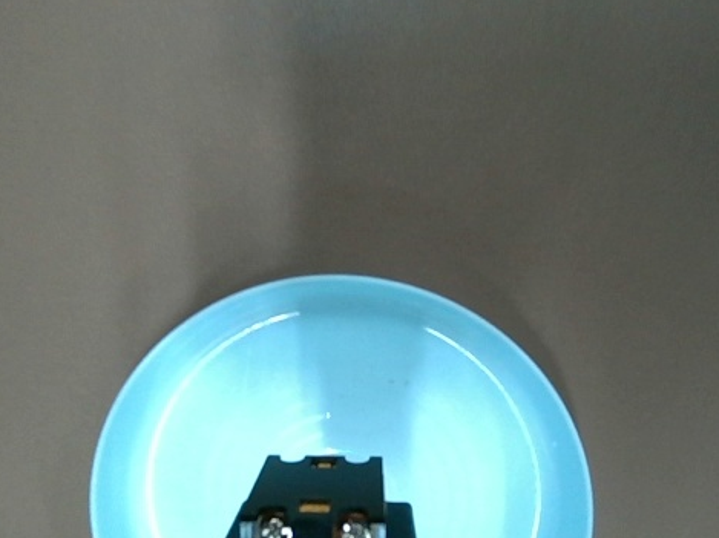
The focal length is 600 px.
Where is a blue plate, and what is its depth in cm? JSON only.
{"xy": [354, 367], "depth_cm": 21.7}
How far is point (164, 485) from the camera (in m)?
0.228
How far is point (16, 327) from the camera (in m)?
0.227
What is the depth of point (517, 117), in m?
0.206
